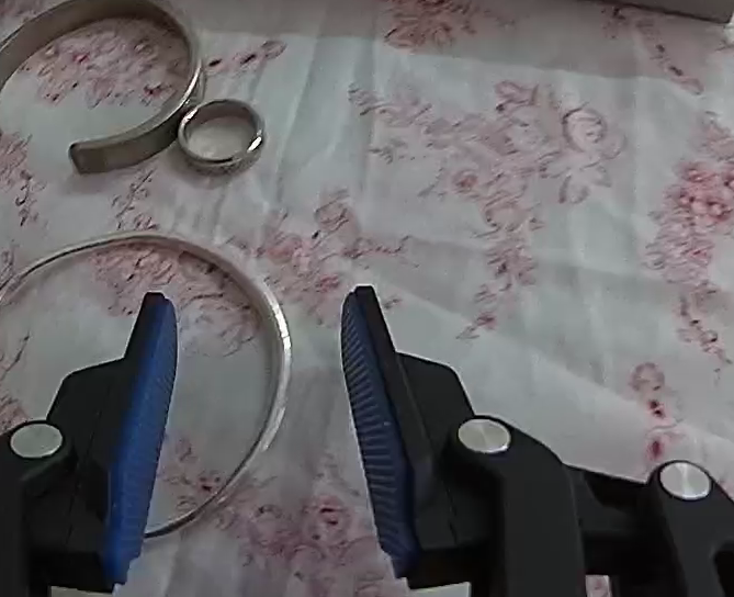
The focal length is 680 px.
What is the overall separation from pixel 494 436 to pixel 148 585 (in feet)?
0.236

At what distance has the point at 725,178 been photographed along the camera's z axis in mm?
158

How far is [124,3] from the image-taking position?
18.0 centimetres

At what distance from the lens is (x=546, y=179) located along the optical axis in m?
0.158

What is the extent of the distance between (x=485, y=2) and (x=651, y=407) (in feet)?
0.414

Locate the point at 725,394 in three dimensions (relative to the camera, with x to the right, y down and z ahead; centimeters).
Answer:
(7.8, 2.5, 13.2)

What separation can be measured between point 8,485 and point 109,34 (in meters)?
0.155

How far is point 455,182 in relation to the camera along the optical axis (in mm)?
157

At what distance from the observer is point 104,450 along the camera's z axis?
8.0 centimetres

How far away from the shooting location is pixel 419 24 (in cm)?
18.3

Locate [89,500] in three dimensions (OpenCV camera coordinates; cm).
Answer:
(-3.2, 2.6, 7.5)

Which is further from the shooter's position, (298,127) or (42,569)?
(298,127)

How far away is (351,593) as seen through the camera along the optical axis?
11.6 centimetres

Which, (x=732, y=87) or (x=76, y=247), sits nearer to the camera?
(x=76, y=247)

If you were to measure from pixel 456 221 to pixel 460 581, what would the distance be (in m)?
0.091

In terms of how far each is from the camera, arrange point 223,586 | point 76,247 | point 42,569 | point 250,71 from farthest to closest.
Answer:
1. point 250,71
2. point 76,247
3. point 223,586
4. point 42,569

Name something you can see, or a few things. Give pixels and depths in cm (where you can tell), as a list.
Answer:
- ring (222, 135)
- silver cuff (98, 76): 17.2 cm
- thin silver bangle (280, 336)
- floral cloth (700, 251): 14.8 cm

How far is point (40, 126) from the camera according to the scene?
16.3 cm
